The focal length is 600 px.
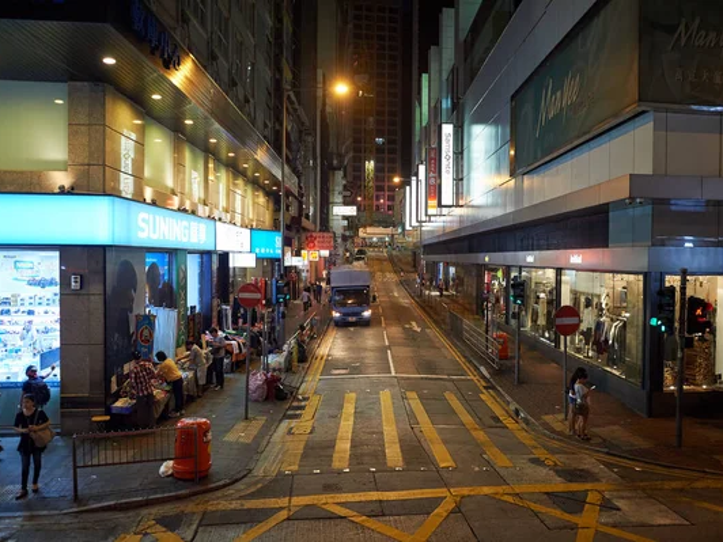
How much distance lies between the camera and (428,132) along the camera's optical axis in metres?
59.3

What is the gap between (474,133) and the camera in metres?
34.9

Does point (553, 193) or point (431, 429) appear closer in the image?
point (431, 429)

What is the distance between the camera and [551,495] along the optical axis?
9.24m

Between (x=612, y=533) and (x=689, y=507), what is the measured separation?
185cm

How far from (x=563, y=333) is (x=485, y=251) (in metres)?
23.0

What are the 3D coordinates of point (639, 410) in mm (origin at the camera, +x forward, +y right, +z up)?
(14681, 6907, -3479)

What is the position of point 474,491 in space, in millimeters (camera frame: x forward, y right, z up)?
(9395, 1794, -3477)

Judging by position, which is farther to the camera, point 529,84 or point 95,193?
point 529,84

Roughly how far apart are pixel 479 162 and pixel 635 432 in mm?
23096

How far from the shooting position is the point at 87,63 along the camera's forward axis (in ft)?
39.1

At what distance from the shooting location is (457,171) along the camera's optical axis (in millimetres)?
40754

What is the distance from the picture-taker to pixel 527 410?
14.7 meters

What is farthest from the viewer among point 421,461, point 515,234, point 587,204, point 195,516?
point 515,234

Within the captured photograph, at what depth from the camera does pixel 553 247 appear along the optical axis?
75.6 ft

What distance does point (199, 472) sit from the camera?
32.5 ft

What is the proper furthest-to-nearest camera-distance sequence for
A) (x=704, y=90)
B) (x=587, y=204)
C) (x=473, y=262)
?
(x=473, y=262), (x=587, y=204), (x=704, y=90)

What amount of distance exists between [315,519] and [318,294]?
4239 cm

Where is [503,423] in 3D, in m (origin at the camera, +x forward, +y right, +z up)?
(14.18, 3.39, -3.63)

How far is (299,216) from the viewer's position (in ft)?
169

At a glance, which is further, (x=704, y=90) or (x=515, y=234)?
(x=515, y=234)

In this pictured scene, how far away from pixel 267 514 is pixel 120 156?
8.97m

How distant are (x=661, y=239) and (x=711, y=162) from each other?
80.7 inches
